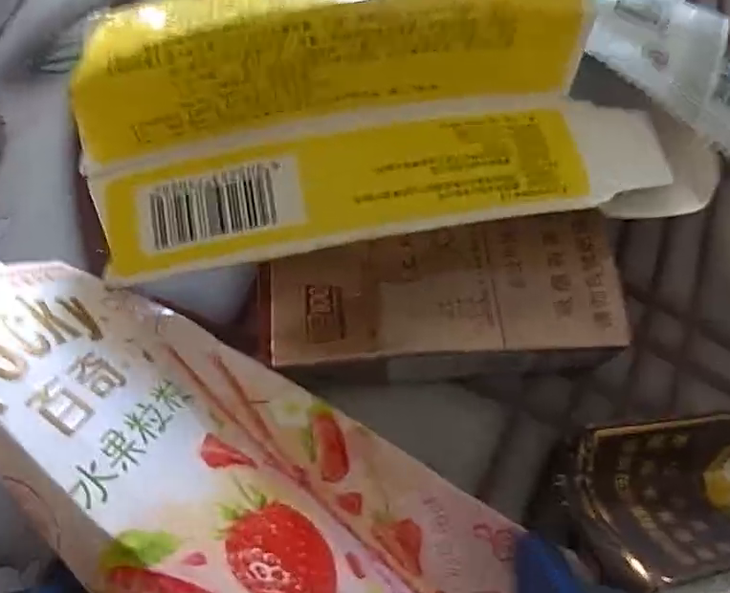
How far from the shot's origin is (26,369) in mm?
89

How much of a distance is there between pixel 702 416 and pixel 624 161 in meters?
0.072

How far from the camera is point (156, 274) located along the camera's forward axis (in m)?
0.122

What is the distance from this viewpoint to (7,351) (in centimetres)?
8.9

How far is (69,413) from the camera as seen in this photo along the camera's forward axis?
9.0cm

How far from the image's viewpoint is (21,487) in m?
0.080

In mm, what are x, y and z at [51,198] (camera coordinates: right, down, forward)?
(-103, -36, 175)

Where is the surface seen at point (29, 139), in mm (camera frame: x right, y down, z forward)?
(-120, -61, 184)

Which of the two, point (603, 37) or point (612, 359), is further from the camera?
point (612, 359)

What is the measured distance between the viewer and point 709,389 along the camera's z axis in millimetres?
152

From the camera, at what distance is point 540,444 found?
147mm

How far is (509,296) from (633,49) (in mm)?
72

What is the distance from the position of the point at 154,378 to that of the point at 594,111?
11.7cm

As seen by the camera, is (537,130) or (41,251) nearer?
(537,130)

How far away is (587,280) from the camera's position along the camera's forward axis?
13.9 cm

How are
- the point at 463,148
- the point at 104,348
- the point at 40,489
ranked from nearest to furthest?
1. the point at 40,489
2. the point at 104,348
3. the point at 463,148

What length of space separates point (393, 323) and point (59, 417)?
0.250 ft

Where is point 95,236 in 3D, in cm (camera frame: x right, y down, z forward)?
(-8.3, -2.0, 16.9)

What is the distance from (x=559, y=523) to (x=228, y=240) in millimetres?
108

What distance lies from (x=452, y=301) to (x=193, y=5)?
0.088 m

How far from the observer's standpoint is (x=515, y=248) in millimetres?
142

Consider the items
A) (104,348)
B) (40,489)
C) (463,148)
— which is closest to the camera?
(40,489)

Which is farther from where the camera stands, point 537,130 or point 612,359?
point 612,359
